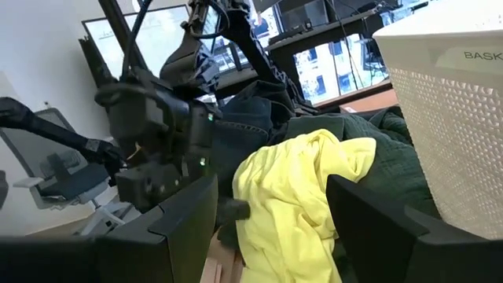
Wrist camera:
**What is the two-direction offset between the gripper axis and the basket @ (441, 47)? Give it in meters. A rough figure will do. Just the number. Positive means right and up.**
[0.08, 0.06]

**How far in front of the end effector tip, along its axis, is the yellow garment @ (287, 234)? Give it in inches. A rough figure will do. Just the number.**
5

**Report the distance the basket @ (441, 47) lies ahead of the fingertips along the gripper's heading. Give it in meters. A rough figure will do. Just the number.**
0.04

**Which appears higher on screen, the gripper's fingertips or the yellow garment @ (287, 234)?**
the gripper's fingertips

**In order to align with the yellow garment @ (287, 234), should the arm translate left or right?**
right

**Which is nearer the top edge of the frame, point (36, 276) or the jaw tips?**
the jaw tips

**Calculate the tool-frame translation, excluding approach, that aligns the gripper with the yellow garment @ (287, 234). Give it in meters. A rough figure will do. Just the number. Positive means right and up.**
[0.03, -0.13]

